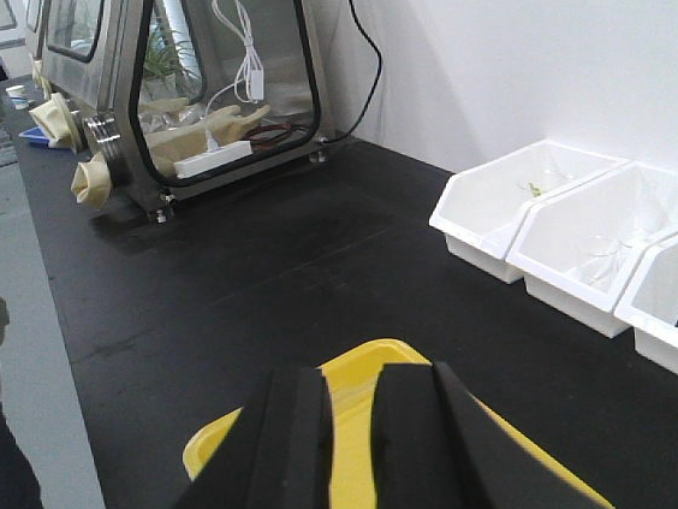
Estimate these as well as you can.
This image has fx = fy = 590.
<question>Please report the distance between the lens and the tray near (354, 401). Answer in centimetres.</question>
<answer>65.4</answer>
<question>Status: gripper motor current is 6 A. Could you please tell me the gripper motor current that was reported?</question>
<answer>The reported gripper motor current is 6 A.</answer>
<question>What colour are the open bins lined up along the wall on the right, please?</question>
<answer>The bins are white.</answer>
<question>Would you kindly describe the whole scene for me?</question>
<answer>A dark work surface runs alongside a pale wall, with a metal-framed enclosure with clear panels and glove ports at the far end. White open bins stand in a row on the right, and a yellow tray-like object lies in the foreground. Two dark gripper fingers reach in from the bottom edge.</answer>
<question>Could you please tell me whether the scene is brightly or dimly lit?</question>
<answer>The scene is brightly and fairly evenly lit.</answer>
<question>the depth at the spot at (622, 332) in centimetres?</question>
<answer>67.6</answer>
